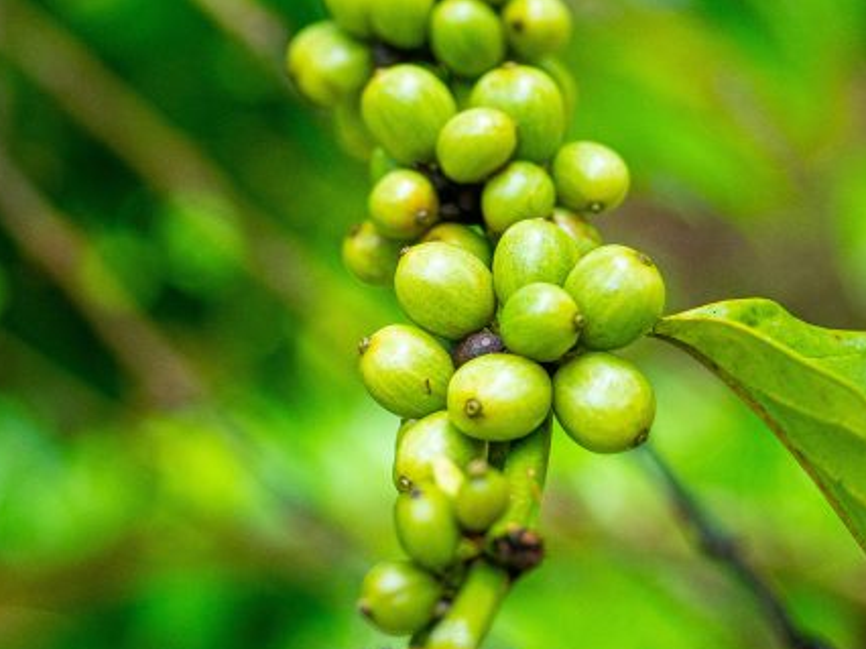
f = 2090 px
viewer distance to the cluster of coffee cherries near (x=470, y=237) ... 0.277 metres
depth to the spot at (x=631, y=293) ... 0.252 metres
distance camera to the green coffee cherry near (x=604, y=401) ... 0.248 metres
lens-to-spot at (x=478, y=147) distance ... 0.272 metres
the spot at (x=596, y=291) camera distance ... 0.253 metres
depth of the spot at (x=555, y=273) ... 0.257 metres
